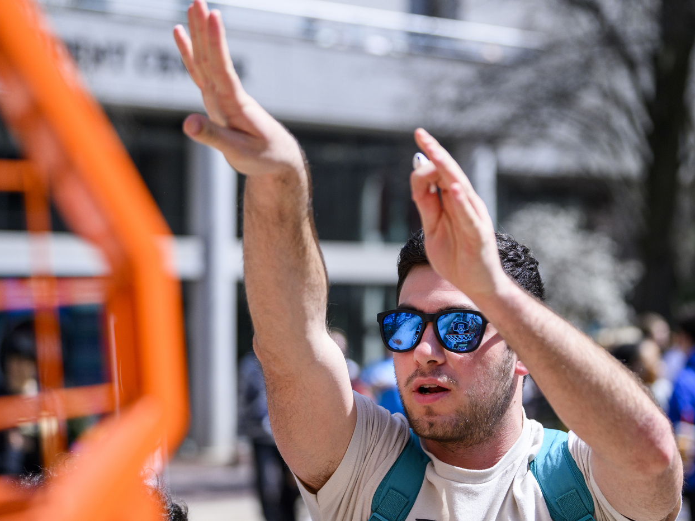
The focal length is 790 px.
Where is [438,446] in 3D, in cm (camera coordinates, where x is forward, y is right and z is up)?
(181, 21, -43)

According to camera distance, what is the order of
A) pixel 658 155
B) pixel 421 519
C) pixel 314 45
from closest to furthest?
pixel 421 519 < pixel 658 155 < pixel 314 45

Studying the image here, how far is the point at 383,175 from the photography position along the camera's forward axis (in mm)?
13819

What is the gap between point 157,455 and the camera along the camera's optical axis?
114 centimetres

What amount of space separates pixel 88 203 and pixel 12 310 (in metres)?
5.28

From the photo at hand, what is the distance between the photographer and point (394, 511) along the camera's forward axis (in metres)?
1.70

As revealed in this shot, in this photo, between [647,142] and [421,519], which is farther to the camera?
[647,142]

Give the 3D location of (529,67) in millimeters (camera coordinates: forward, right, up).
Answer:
(11008, 2558, 2703)

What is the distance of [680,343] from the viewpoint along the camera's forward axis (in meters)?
5.36

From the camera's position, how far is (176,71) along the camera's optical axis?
460 inches

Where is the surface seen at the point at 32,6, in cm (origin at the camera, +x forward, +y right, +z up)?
(111, -44, 36)

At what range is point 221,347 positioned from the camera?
12242 millimetres

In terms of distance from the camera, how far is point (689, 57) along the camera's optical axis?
32.7 ft

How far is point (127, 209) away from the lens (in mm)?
975

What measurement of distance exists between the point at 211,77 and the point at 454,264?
53 cm

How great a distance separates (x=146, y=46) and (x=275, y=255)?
1066 cm

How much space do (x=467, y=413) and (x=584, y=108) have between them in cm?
1030

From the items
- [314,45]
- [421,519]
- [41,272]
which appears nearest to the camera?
[421,519]

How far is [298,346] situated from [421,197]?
1.55ft

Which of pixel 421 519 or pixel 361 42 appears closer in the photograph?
pixel 421 519

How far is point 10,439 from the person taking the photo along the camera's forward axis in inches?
144

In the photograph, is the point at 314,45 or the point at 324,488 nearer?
the point at 324,488

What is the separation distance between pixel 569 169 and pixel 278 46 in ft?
18.9
